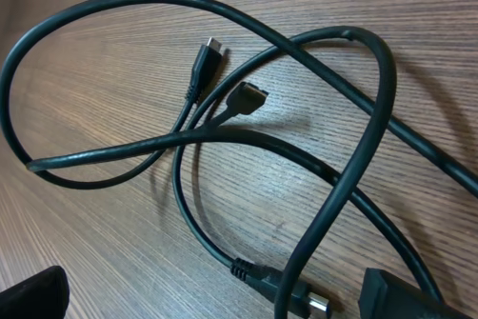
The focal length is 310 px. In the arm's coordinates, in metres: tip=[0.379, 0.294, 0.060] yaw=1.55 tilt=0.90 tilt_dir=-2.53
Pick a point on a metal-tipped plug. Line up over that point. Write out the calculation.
Metal-tipped plug: pixel (313, 305)
Spot straight below the gripper: (306, 273)
Error right in the image ≈ 0.005 m
Error up in the image ≈ -0.014 m
Image right, in the arm's axes = (cos(yaw), sin(yaw)) = (cos(1.55), sin(1.55)) = (0.021, 1.000)
Image up, in the arm's axes = (-sin(yaw), cos(yaw)) = (-1.000, 0.021)
Move = error right × image right + error up × image up = 0.005 × (0.021, 1.000) + (-0.014) × (-1.000, 0.021) = (0.014, 0.005) m
New position = tip + move = (0.379, 0.294) + (0.014, 0.005) = (0.393, 0.299) m
Distance to move = √(0.014² + 0.005²) = 0.015 m
Already lined up (within 0.02 m)? 0.015 < 0.02, so yes
